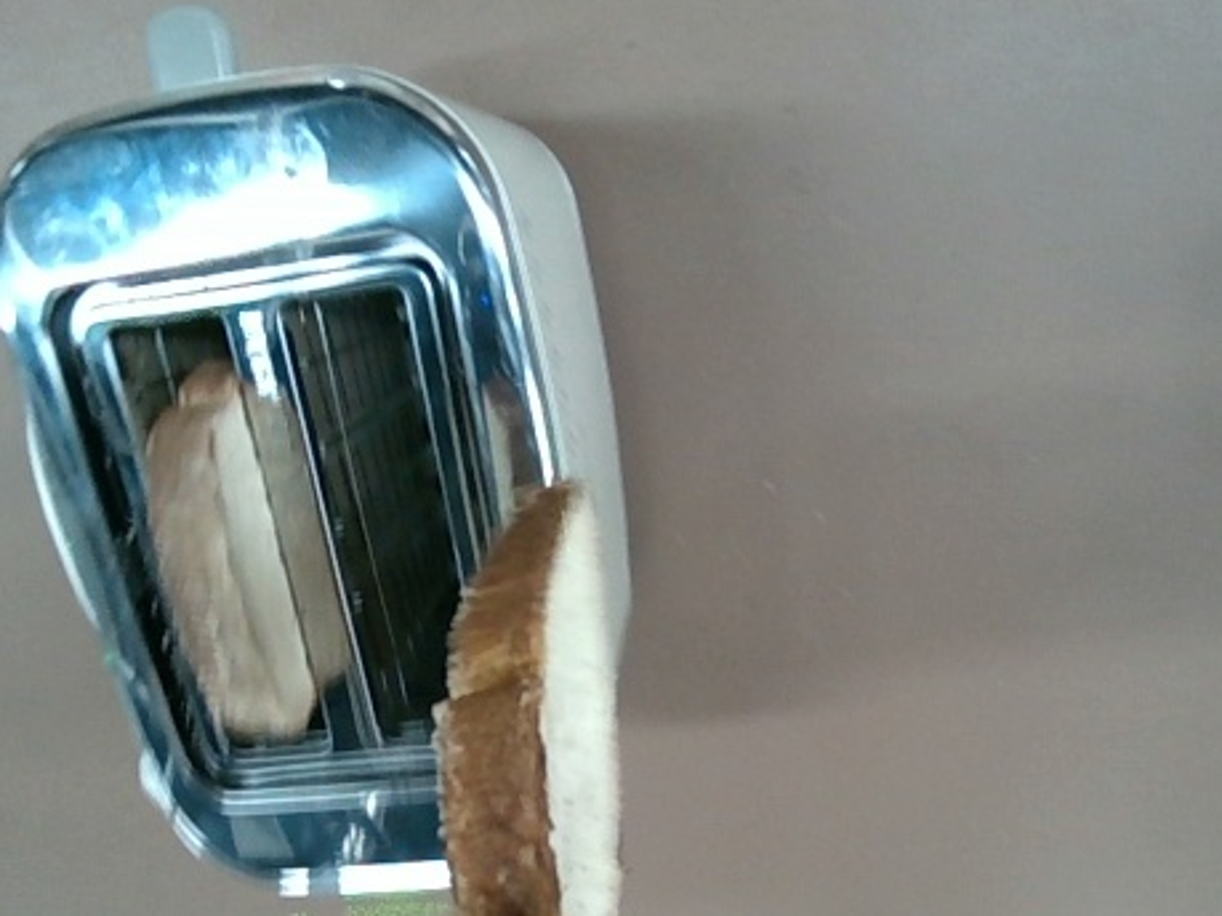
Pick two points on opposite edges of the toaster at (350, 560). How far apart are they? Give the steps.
Actual size ≈ 24.1 cm
Opposite edges: (247, 77), (421, 889)
Apparent size = √((421 − 247)² + (889 − 77)²) = 830 px
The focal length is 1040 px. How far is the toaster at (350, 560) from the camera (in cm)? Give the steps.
Distance from the camera = focal length × actual size / apparent size = 1040 × 24.1 / 830 = 30.2 cm
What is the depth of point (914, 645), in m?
0.489
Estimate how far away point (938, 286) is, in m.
0.431
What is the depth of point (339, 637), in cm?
31.3
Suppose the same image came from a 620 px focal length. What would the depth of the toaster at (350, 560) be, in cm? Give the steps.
Distance from the camera = focal length × actual size / apparent size = 620 × 24.1 / 830 = 18.0 cm
